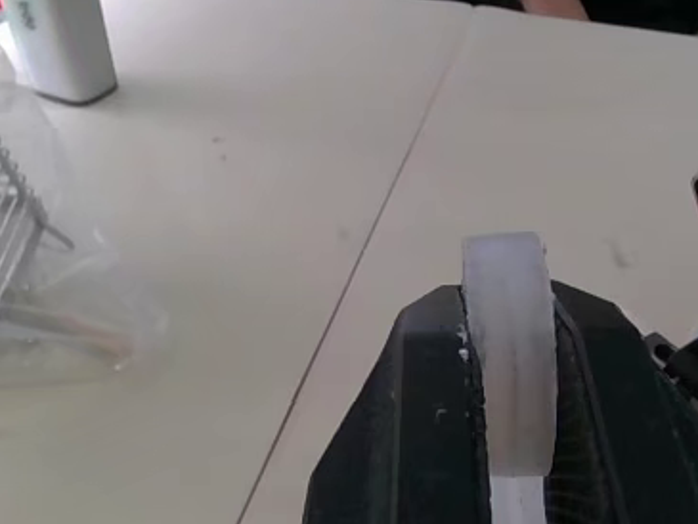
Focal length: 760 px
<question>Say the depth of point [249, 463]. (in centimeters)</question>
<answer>About 34.2 centimeters from the camera.</answer>
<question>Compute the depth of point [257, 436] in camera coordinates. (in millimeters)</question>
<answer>353 millimeters from the camera.</answer>
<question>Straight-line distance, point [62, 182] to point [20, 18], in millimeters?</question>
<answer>That's roughly 197 millimeters.</answer>
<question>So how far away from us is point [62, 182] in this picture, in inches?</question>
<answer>Estimated at 15.8 inches.</answer>
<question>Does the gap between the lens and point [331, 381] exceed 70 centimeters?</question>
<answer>no</answer>
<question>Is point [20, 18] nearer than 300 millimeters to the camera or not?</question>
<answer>no</answer>
